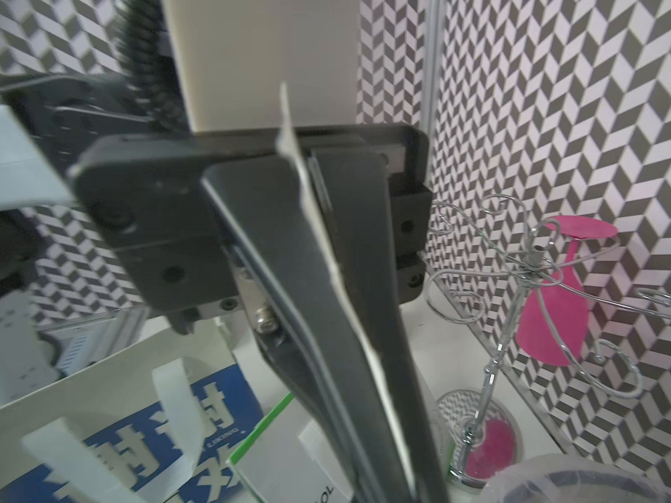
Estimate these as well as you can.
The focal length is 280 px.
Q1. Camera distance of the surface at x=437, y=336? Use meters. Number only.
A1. 0.609

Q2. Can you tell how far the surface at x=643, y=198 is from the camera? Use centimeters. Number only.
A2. 26.4

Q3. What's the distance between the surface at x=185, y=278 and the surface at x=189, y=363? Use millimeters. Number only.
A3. 268

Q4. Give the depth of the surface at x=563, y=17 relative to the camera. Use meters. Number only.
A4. 0.335

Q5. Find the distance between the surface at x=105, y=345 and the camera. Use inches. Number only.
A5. 26.0

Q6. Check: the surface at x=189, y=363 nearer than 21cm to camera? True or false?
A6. False.

